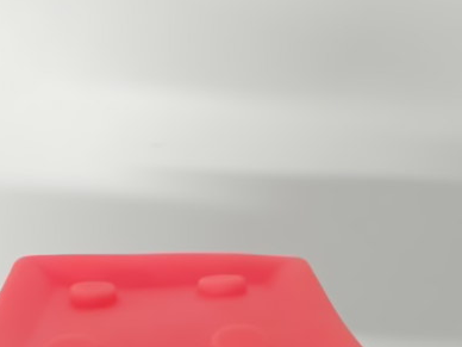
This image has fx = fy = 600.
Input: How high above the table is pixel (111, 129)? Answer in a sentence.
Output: It's 0.0 inches up.
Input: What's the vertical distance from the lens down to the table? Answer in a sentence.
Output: It's 8.2 inches up.
